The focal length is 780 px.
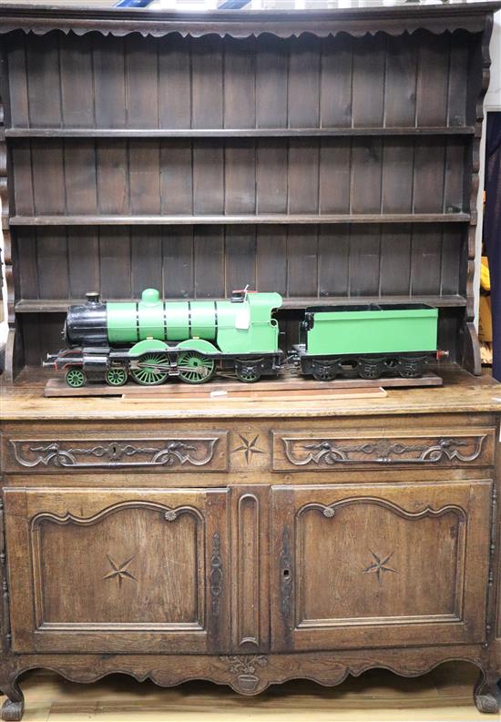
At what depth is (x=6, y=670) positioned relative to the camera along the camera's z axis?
98.0 inches

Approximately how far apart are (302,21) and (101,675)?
222 cm

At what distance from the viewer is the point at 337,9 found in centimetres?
255

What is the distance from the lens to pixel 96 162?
2844mm

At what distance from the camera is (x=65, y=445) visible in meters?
2.38

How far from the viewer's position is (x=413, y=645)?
8.23ft

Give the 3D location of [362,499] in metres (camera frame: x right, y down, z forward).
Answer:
(0.35, 0.43, 2.43)

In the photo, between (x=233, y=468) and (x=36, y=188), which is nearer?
(x=233, y=468)

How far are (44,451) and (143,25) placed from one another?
142 cm

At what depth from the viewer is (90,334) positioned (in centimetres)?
258

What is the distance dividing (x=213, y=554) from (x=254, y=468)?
11.8 inches

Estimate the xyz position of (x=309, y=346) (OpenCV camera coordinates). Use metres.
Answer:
(0.19, -0.05, 2.59)

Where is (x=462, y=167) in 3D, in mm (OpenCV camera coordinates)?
(781, -716, 2891)

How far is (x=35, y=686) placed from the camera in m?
2.69

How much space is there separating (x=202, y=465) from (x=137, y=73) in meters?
1.43

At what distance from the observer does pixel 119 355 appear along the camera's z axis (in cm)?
254

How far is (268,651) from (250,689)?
0.45ft

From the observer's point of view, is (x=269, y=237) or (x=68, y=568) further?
(x=269, y=237)

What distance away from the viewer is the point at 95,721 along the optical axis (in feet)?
8.25

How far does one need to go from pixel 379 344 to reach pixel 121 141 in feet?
3.88
